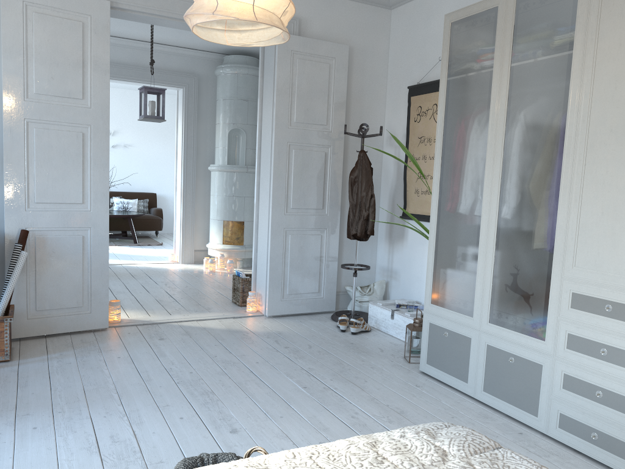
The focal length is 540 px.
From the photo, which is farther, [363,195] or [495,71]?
[363,195]

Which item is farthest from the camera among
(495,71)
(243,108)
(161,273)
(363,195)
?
(243,108)

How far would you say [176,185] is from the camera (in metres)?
7.45

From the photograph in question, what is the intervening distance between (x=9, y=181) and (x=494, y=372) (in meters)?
3.20

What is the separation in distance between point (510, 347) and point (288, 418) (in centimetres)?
119

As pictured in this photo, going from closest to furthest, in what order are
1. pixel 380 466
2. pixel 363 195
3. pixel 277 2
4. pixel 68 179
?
pixel 380 466, pixel 277 2, pixel 68 179, pixel 363 195

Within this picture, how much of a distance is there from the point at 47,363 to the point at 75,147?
1.47 m

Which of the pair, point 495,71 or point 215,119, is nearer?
point 495,71

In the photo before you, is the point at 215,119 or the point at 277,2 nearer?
the point at 277,2

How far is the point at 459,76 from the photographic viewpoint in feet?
19.1

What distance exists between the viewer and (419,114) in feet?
14.8

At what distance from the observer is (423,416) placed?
2754 millimetres

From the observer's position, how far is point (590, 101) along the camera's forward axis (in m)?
2.37

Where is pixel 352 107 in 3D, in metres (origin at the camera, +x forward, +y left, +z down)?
(4.83, -0.36, -1.22)

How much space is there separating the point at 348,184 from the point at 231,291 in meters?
1.73

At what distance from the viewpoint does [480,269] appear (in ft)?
9.71

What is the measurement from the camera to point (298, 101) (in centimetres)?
449

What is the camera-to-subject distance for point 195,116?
716 centimetres

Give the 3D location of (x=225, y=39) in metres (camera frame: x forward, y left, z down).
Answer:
(1.79, 0.29, -0.68)

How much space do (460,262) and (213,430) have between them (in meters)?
3.88

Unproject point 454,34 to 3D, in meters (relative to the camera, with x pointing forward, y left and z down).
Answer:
(6.24, -1.64, -2.42)

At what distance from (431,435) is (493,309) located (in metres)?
3.98

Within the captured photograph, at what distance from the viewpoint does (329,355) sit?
369 centimetres
